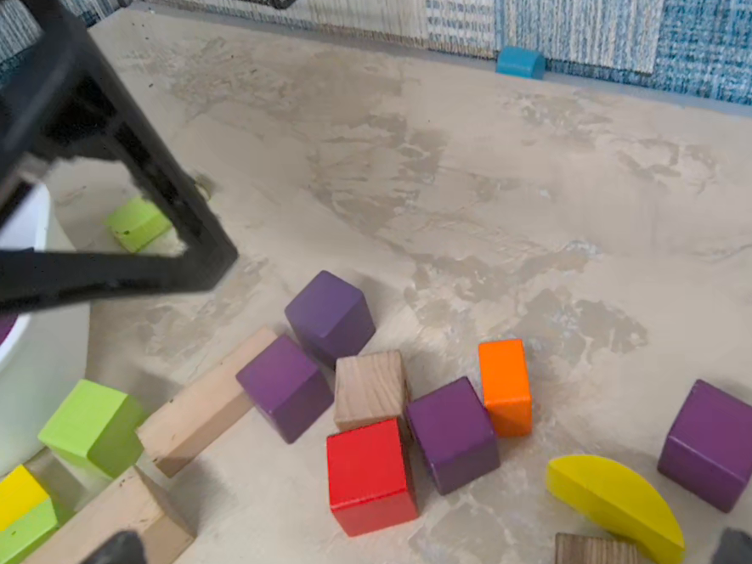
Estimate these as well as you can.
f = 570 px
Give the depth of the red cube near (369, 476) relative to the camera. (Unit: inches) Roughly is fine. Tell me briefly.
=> Seen from the camera, the red cube near (369, 476) lies at a depth of 9 in.
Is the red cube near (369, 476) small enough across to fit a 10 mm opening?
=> nope
